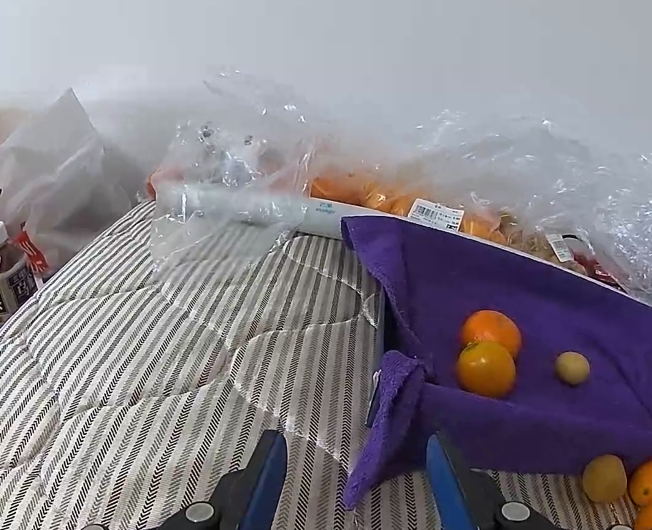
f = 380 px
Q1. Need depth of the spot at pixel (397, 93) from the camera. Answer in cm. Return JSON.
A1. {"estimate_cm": 42.8}

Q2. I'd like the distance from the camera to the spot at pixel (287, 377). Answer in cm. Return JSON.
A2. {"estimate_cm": 19.6}

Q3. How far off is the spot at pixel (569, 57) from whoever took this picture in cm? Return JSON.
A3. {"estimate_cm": 36.9}

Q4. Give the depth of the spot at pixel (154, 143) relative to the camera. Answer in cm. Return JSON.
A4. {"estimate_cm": 48.6}

